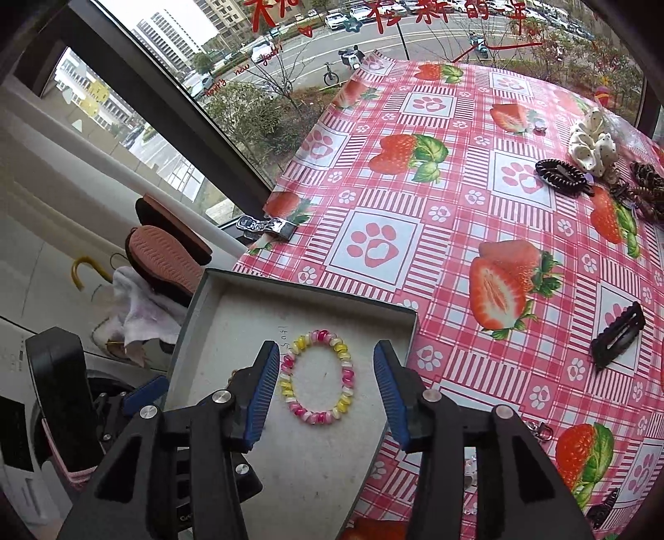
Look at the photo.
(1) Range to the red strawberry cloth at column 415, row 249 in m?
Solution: Roughly 0.208 m from the viewpoint.
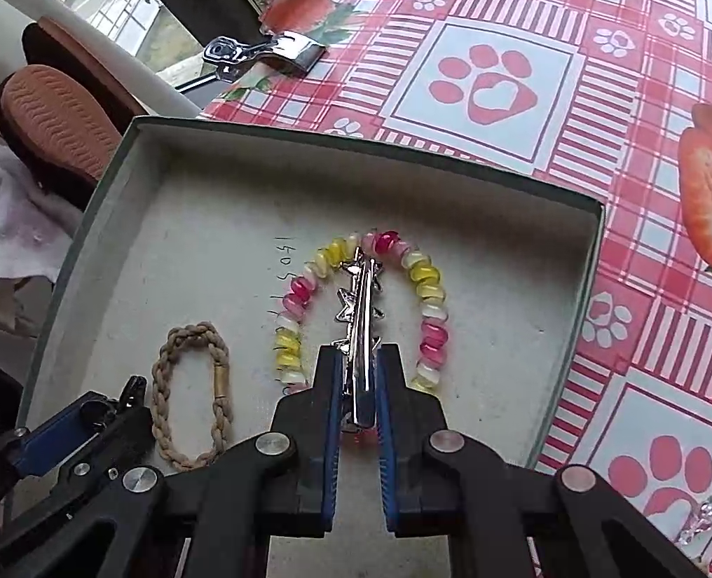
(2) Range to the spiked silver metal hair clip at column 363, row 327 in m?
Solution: Roughly 0.141 m from the viewpoint.
